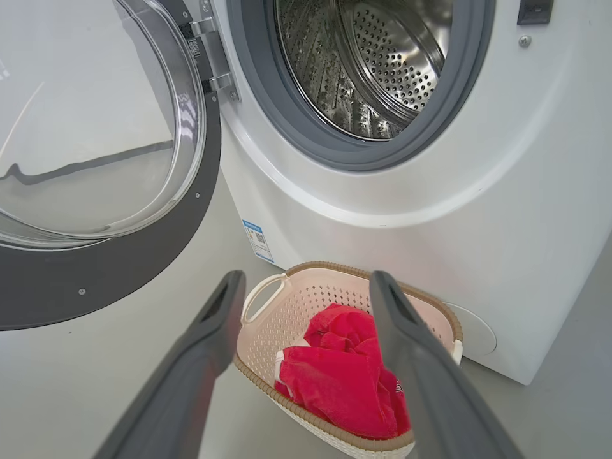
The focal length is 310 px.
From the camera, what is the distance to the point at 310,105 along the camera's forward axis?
0.473 meters

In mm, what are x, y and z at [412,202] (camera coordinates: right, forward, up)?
(125, 375, 31)

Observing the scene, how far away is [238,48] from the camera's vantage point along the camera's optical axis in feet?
1.381

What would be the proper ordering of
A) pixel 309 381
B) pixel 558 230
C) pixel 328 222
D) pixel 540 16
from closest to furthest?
pixel 540 16
pixel 558 230
pixel 309 381
pixel 328 222

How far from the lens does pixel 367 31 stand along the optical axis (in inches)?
22.79

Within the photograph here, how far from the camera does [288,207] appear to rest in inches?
20.93

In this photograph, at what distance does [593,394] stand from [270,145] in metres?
0.555

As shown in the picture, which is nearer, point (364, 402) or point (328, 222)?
point (364, 402)

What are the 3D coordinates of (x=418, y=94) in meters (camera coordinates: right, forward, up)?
(0.218, 0.614, 0.264)

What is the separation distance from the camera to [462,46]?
25.5 cm

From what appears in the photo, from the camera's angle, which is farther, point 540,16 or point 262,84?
point 262,84

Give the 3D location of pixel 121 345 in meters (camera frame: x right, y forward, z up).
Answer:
(-0.384, 0.627, -0.243)

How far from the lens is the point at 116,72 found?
370mm

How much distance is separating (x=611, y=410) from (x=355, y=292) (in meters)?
0.343

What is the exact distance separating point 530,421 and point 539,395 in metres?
0.039

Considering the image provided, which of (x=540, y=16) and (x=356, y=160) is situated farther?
(x=356, y=160)

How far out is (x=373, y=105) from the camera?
63.2 centimetres

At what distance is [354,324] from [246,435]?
22.1cm

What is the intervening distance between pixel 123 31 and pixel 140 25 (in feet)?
0.072

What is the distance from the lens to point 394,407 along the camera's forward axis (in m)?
0.347

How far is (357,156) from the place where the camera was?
15.49 inches

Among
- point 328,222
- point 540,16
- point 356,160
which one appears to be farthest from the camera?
point 328,222

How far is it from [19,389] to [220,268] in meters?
0.467
